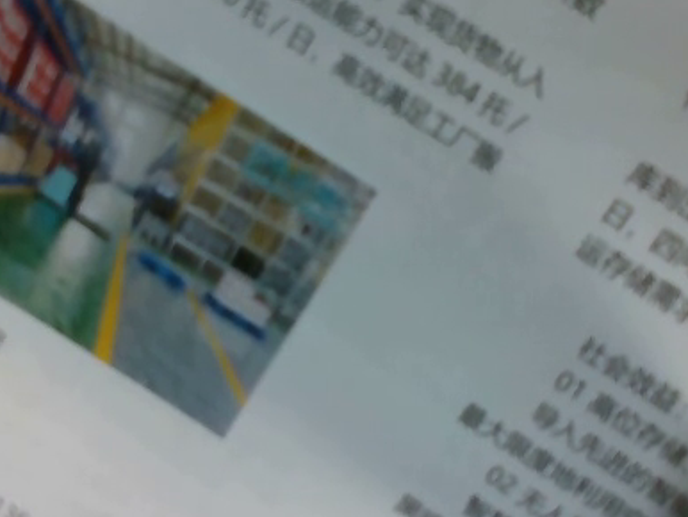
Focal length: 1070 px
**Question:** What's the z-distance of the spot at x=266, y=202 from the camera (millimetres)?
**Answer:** ~124 mm.

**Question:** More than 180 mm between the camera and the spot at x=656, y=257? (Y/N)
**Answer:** N.

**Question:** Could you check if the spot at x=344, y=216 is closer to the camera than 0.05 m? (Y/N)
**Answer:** N.

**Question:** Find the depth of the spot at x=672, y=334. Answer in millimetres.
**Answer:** ~119 mm.

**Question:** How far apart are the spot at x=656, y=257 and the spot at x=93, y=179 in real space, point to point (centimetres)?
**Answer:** ~6 cm.

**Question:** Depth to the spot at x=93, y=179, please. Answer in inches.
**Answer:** ~5 in.

